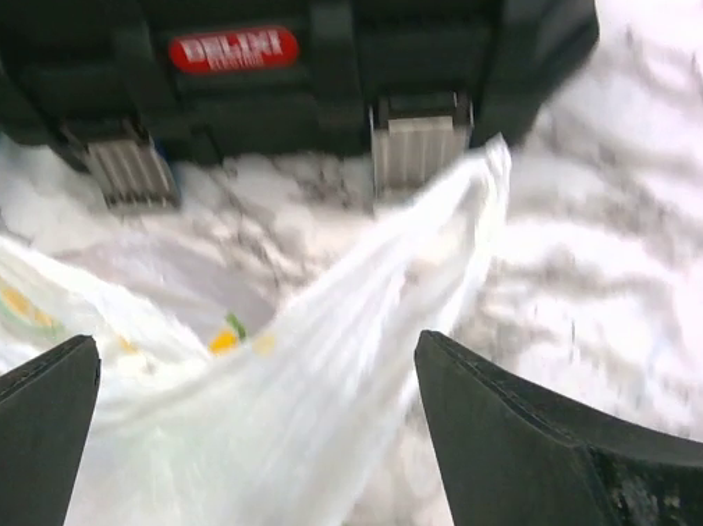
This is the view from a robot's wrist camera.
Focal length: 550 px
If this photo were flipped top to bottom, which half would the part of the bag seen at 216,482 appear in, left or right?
Left.
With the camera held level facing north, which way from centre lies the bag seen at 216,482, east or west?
West.
